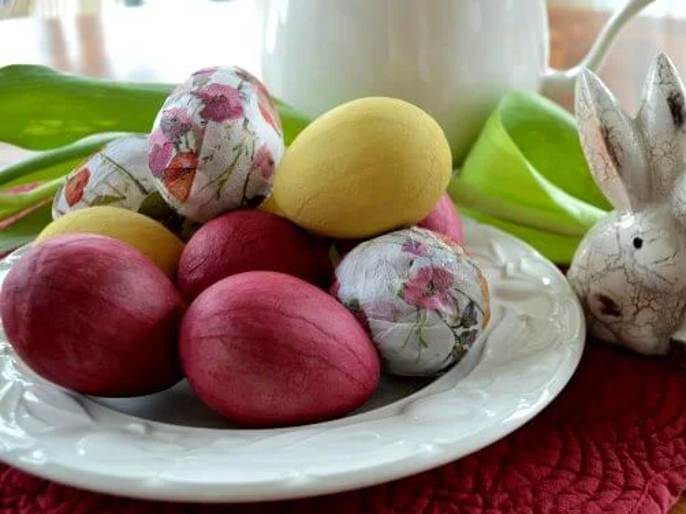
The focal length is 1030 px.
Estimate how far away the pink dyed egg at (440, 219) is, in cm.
45.9
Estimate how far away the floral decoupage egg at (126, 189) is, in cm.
46.8
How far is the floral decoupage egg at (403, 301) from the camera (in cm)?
39.2
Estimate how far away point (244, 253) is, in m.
0.412
